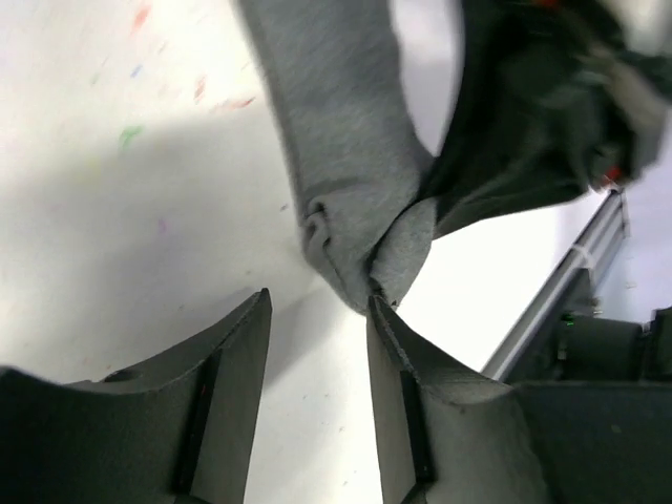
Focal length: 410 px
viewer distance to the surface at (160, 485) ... 6.5 cm
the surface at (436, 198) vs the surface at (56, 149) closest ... the surface at (56, 149)
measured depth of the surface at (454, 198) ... 19.3 cm
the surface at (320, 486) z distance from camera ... 19.2 cm
